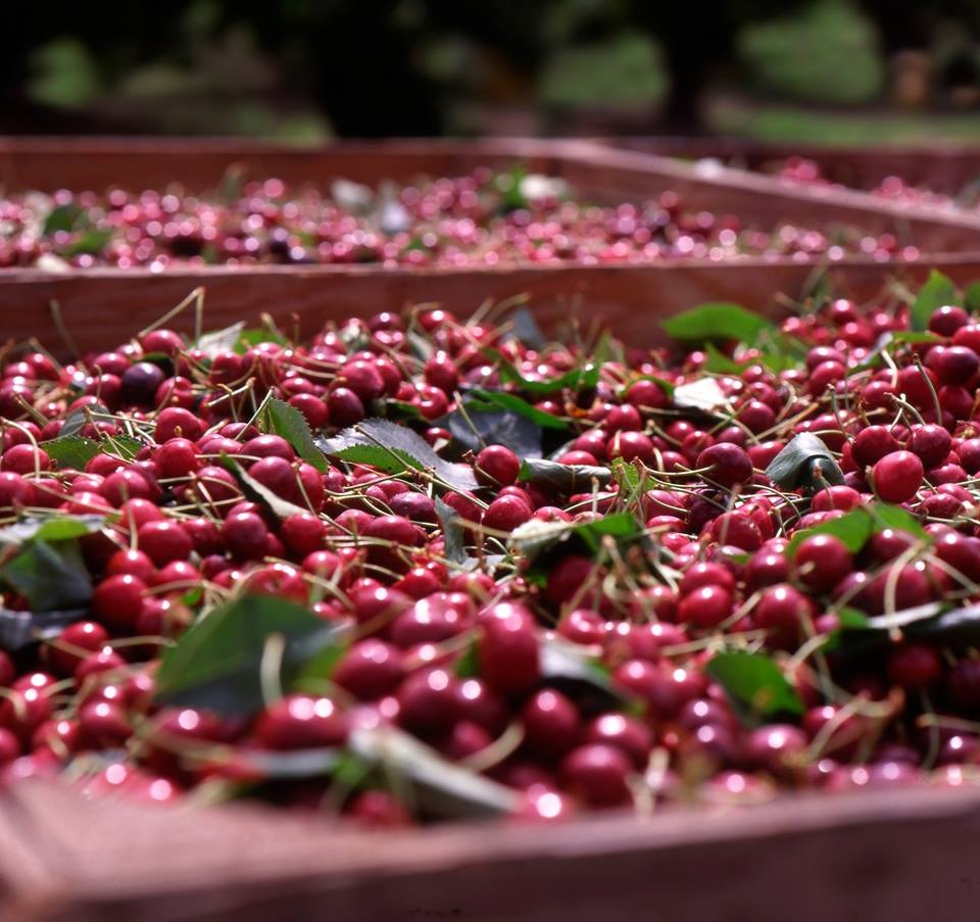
the leaf on cherry pile at (240, 654) camera range ... 678 millimetres
the surface at (934, 458) camera range ... 852 millimetres
the surface at (975, 712) camera range ... 723 millimetres
the surface at (470, 710) camera range ... 669 millimetres
the surface at (965, 416) camera range ... 912 millimetres
distance from the leaf on cherry pile at (240, 654) to the surface at (934, 458) ... 336 millimetres
measured distance the surface at (470, 710) to the surface at (965, 416) ... 350 millimetres
